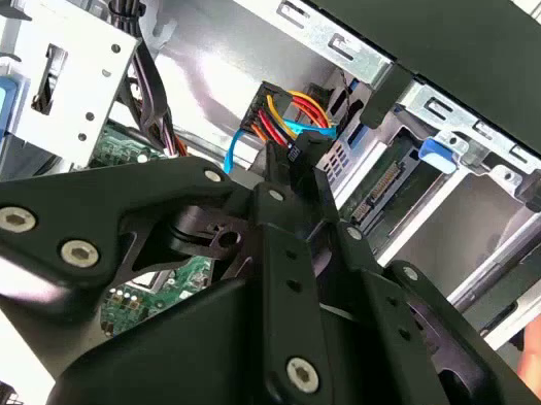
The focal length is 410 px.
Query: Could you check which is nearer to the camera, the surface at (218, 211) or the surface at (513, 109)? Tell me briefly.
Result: Pretty sure it's the surface at (218, 211).
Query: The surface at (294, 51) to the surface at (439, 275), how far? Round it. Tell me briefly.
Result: I'd say 19 centimeters.
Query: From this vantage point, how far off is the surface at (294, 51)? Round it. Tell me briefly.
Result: Estimated at 31 centimeters.
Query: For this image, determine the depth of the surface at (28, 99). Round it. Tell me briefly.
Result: Somewhere near 16 centimeters.
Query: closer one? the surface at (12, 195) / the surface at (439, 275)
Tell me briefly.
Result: Should be the surface at (12, 195).
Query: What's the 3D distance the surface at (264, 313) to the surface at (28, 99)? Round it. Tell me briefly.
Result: Roughly 14 centimeters in a straight line.
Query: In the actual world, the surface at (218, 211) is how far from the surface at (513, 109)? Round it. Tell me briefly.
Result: About 13 centimeters.
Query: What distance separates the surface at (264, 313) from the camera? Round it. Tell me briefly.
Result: Around 7 centimeters.
